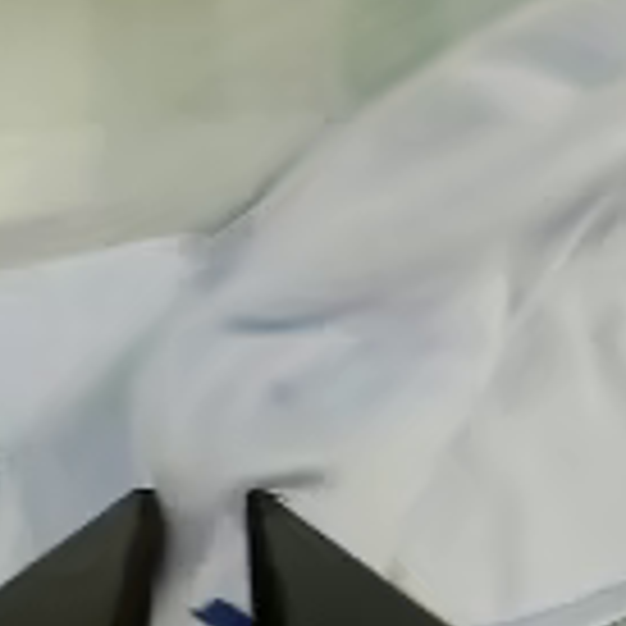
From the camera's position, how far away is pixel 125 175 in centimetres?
27.1

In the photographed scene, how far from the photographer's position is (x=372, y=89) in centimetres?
31.4

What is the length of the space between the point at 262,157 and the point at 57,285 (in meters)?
0.068

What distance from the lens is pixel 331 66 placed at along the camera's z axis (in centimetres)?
30.5

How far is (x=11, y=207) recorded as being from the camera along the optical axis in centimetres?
25.4

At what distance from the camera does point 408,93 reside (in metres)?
0.318

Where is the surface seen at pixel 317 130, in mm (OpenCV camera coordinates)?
(1, -50, 304)

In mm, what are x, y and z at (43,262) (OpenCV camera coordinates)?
(-65, -12, 261)

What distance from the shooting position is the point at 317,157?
304mm

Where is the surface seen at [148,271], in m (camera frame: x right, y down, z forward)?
(-0.041, -0.010, 0.274)

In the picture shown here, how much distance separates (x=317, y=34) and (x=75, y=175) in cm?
8.1

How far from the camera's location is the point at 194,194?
0.928ft

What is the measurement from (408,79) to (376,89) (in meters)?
0.010

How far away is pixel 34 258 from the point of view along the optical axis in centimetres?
26.0

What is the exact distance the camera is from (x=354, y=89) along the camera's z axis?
310 mm

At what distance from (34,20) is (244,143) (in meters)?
0.064
